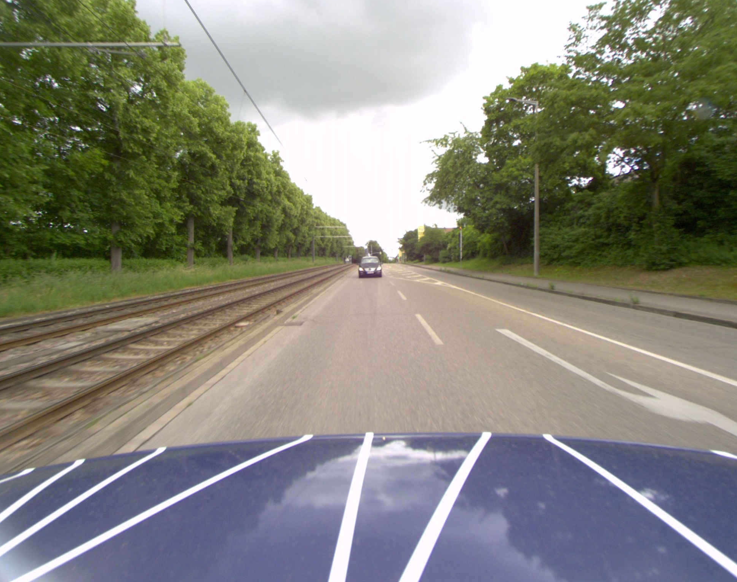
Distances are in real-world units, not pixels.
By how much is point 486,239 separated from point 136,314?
3134 cm

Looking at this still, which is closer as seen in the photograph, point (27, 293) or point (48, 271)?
point (27, 293)

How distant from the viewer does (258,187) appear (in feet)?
104

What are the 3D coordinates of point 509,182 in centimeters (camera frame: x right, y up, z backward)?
(977, 755, -2342)

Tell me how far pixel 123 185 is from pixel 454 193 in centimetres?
2271

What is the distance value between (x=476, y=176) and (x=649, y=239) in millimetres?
17326

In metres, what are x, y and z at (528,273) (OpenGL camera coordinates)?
(10.82, 1.22, -23.43)

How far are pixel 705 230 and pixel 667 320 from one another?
8518 mm

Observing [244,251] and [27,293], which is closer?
[27,293]

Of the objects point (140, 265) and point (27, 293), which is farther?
point (140, 265)

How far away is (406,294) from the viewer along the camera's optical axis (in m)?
14.6

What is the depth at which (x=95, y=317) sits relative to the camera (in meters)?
10.7

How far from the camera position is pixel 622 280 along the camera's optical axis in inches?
606

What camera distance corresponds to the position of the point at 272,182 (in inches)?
1290

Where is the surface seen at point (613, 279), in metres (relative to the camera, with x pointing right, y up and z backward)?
(11.41, 0.59, -16.12)

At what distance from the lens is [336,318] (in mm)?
9623

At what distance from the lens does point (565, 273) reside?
66.2 feet

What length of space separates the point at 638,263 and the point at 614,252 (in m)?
2.49

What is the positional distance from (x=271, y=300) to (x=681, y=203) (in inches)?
698

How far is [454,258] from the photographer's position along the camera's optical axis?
46907 millimetres

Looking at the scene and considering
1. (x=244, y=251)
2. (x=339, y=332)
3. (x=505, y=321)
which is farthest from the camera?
(x=244, y=251)

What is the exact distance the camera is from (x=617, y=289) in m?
14.2

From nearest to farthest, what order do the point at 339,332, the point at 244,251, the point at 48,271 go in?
the point at 339,332, the point at 48,271, the point at 244,251
